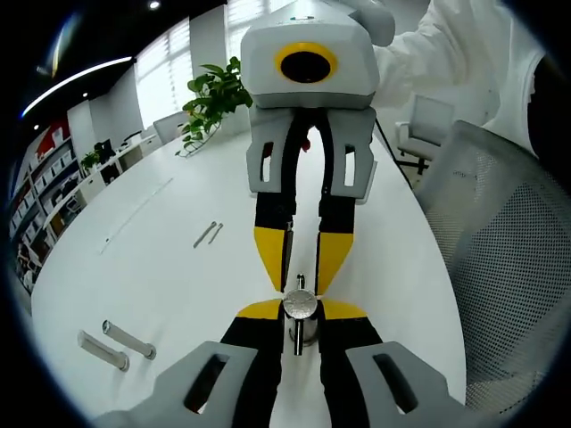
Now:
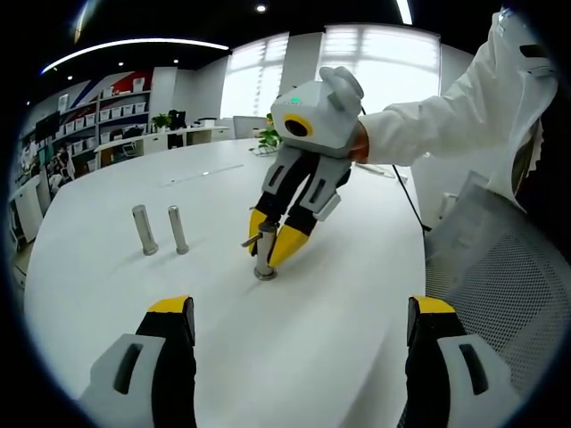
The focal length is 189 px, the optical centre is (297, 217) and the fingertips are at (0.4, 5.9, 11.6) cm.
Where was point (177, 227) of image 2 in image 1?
[123, 337]
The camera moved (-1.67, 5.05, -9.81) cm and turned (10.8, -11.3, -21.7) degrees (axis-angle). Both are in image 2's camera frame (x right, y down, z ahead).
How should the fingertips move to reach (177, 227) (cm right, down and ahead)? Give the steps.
In image 1: (123, 337)
Lens distortion: too large to triangulate
Depth ≈ 19.6 cm
Right of the camera ≈ -14.6 cm
Down from the camera ≈ 1.3 cm
Offset = (right, down, depth) - fingertips = (-14.6, 1.3, 19.6) - (0.4, 5.9, 11.6) = (-15.0, -4.6, 8.0) cm
Between the fingers? no
